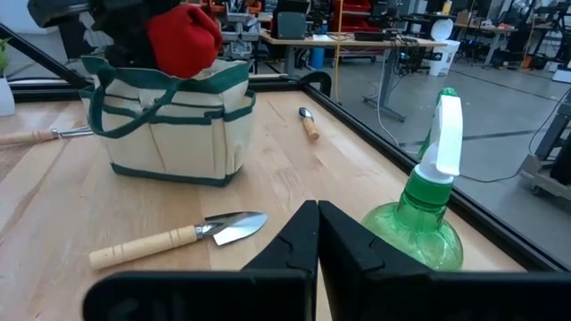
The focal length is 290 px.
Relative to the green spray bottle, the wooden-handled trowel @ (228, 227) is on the left in the image.
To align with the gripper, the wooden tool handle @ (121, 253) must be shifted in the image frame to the right.
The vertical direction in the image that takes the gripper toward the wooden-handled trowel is down.
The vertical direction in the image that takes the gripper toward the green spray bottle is down.
